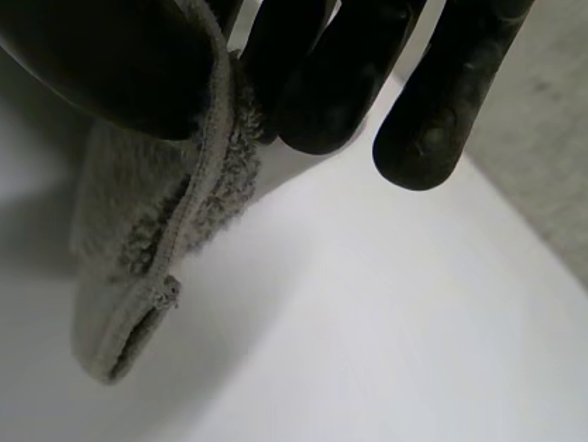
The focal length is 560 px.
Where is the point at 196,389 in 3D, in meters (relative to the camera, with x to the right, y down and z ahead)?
(-0.031, 0.053, 0.178)

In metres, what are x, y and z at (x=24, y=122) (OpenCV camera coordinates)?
(-0.093, -0.034, 0.183)

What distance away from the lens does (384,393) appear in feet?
0.831

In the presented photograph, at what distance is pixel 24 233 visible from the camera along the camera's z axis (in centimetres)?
16.1

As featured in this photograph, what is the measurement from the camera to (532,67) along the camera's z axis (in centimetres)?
60.6

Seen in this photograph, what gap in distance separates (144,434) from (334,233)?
0.568 ft

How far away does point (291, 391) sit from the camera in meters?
0.210

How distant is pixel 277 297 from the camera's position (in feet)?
0.780

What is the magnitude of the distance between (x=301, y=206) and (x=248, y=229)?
0.055 meters

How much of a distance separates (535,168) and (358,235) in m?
0.392

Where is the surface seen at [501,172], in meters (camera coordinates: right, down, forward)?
(0.235, -0.055, 0.653)

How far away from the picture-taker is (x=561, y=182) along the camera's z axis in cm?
63.4

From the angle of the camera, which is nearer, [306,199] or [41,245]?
[41,245]

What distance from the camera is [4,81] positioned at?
18.7cm

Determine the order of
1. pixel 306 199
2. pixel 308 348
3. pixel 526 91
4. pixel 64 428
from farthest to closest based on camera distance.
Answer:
pixel 526 91, pixel 306 199, pixel 308 348, pixel 64 428

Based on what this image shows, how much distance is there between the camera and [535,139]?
0.629m

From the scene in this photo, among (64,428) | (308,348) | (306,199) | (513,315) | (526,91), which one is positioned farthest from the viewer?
(526,91)

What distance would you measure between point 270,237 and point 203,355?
83mm

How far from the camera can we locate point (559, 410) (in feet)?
1.284

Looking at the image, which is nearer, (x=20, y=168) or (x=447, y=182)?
(x=20, y=168)

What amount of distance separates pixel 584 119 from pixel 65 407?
1.995ft

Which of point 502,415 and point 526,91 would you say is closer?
point 502,415

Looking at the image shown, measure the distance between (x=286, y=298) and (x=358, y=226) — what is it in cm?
10.7
